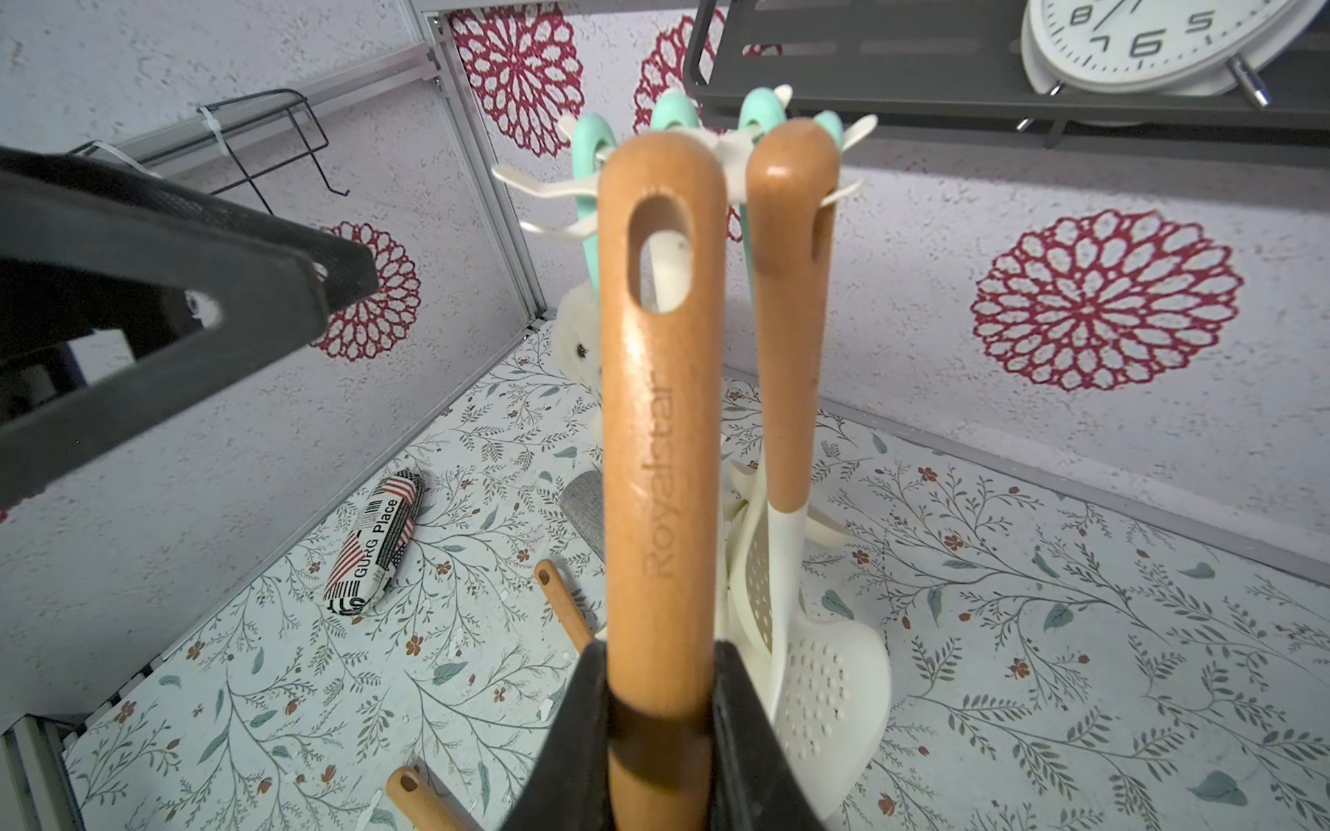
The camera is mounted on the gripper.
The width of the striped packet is 6.3 centimetres.
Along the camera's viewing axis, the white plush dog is 44.9 centimetres out.
